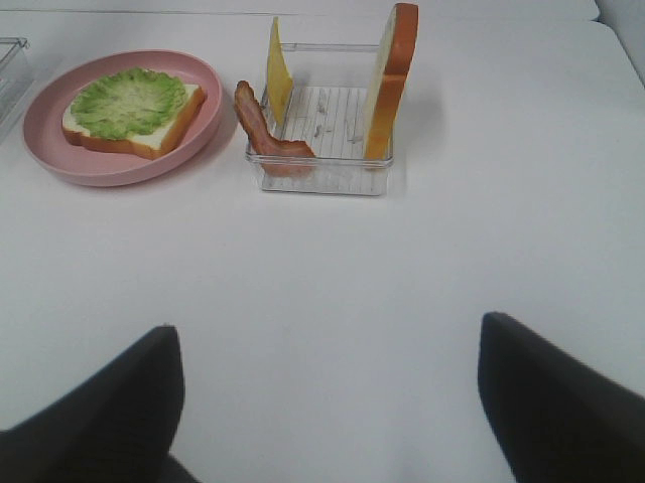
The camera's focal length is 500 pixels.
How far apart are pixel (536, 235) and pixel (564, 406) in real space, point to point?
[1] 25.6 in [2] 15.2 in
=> 2
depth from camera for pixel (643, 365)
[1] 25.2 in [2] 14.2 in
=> 2
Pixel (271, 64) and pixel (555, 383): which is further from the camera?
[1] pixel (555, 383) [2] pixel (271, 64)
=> 2
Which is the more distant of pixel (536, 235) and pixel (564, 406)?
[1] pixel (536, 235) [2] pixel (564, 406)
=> 1
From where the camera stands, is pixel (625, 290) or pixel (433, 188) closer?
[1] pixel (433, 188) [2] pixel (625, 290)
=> 2
